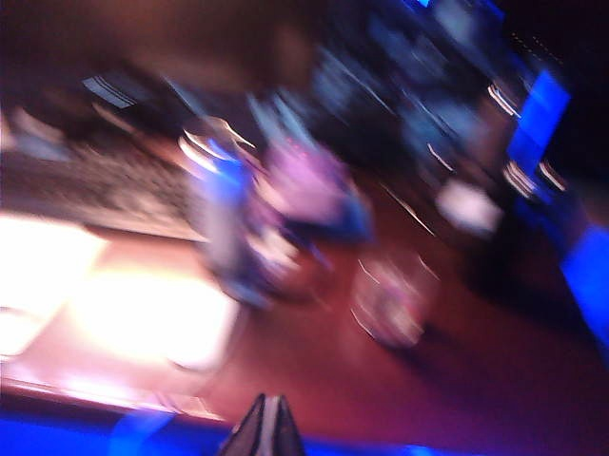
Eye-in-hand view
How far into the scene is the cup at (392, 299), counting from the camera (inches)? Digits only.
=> 19.5
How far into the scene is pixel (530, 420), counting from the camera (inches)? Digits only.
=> 19.1
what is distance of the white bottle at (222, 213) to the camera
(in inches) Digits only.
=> 21.7
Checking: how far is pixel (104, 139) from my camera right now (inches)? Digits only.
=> 31.8
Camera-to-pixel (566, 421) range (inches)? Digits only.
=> 19.2
